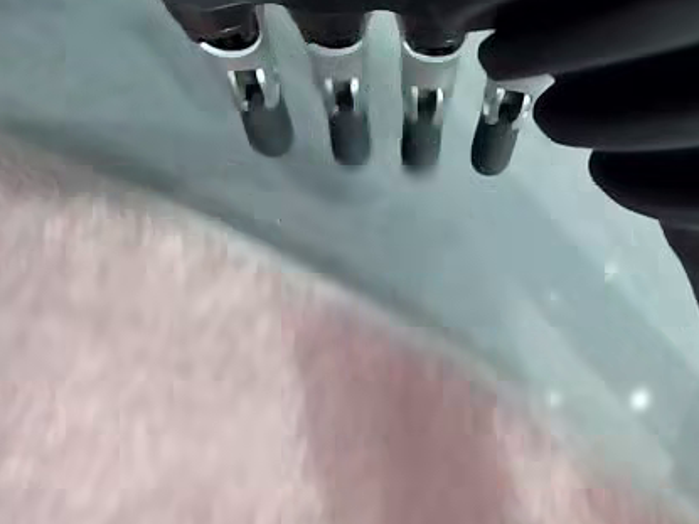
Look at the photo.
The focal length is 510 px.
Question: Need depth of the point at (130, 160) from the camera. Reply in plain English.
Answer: From the lens, the point at (130, 160) is about 0.165 metres away.

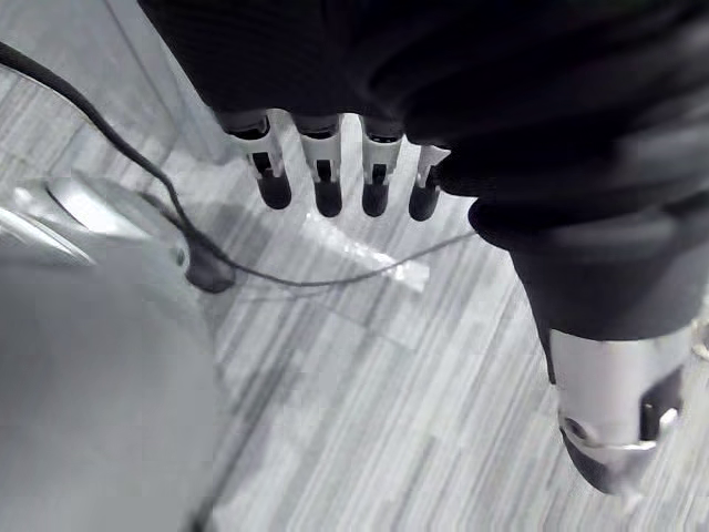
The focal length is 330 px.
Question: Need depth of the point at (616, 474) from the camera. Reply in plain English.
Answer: From the lens, the point at (616, 474) is about 0.103 metres away.

